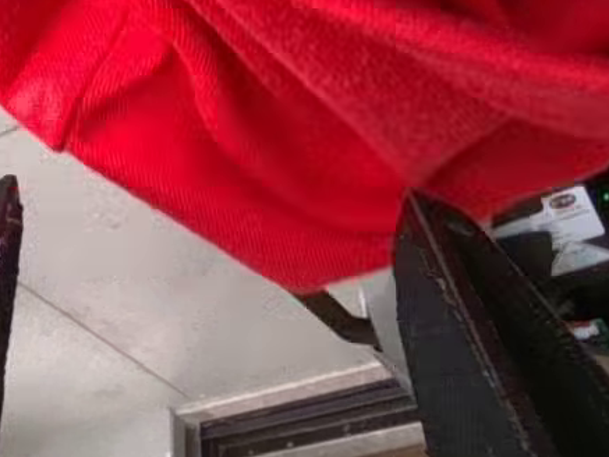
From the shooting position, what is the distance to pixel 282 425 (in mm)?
1259

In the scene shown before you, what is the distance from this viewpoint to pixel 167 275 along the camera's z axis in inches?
37.88

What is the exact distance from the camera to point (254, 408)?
1.258 metres

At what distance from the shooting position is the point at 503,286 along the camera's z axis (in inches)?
4.43

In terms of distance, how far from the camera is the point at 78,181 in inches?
31.98

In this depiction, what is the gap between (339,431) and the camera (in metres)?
1.256

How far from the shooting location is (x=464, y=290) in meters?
0.114

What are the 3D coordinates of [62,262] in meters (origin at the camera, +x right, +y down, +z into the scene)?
(-0.254, 0.035, 0.923)

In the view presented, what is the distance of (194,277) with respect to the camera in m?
0.973

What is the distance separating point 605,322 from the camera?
0.645 metres
